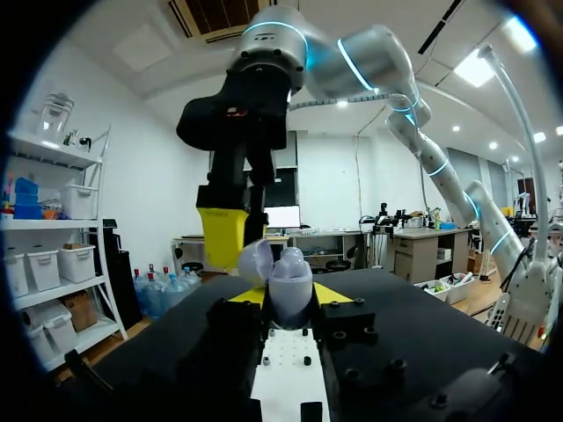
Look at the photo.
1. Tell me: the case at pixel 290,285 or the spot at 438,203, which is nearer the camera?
case at pixel 290,285
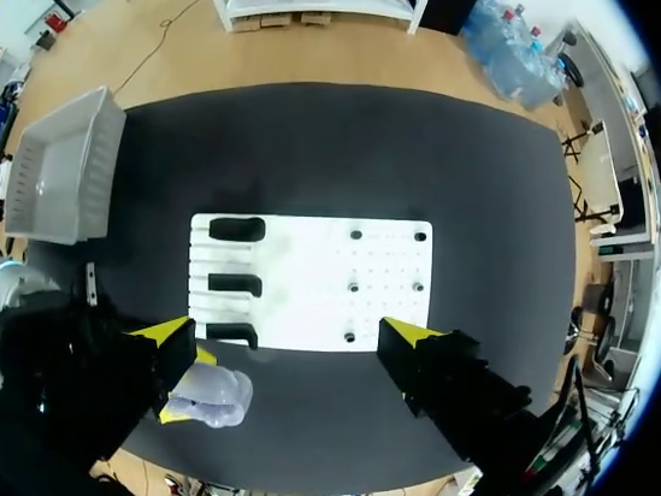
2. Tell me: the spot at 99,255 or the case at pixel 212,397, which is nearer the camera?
case at pixel 212,397
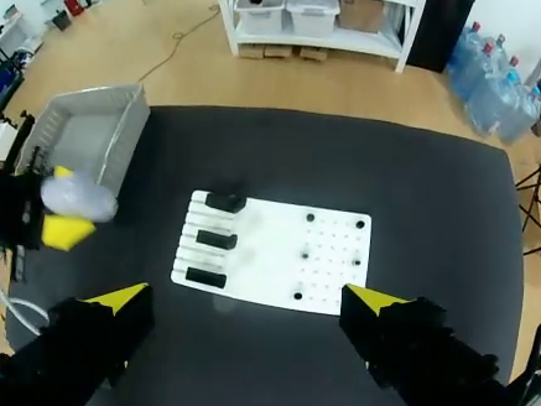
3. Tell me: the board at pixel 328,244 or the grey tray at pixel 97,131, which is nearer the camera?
board
